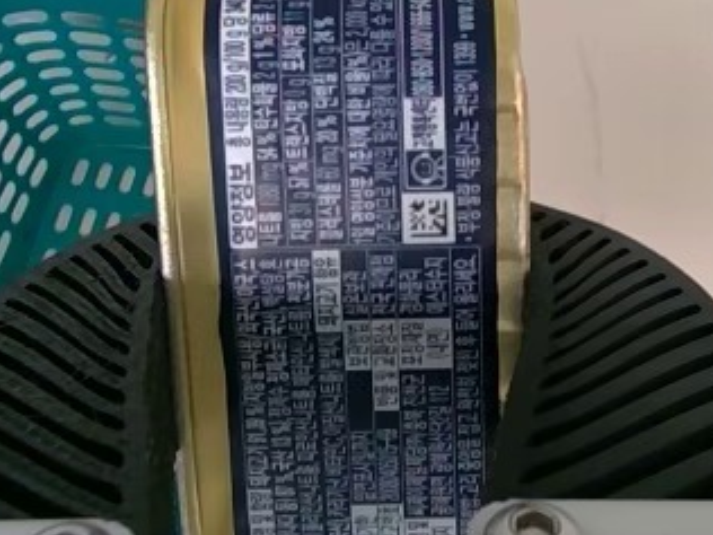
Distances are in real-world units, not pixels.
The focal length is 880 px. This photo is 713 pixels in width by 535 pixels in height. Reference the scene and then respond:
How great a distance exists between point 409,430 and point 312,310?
0.068 ft

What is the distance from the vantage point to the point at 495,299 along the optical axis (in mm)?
114

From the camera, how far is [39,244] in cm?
68.1

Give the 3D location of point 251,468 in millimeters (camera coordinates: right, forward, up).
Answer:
(-14, 122, -27)

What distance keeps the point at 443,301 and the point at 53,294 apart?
48 millimetres

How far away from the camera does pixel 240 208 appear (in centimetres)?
11.3

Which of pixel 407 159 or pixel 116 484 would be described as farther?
pixel 407 159

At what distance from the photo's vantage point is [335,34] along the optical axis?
0.109 m

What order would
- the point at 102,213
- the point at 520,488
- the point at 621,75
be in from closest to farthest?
the point at 520,488 → the point at 621,75 → the point at 102,213

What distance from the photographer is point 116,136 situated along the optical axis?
70.1 cm

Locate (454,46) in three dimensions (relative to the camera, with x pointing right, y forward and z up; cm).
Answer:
(1.2, 10.8, 2.8)

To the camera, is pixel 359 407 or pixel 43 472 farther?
pixel 359 407

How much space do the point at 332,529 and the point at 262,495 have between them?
0.011 m

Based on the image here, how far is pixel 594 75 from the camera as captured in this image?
1.401 feet

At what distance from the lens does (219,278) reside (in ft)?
0.378

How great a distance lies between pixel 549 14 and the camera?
0.438m

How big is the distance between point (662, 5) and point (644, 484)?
413 millimetres

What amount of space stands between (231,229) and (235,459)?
3.1cm

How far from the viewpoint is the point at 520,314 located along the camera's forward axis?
114mm

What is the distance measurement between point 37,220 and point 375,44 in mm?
627

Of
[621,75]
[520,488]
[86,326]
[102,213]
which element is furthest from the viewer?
[102,213]

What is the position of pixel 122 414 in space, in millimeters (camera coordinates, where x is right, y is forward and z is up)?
(-24, 93, -15)

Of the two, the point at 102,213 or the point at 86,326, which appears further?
the point at 102,213
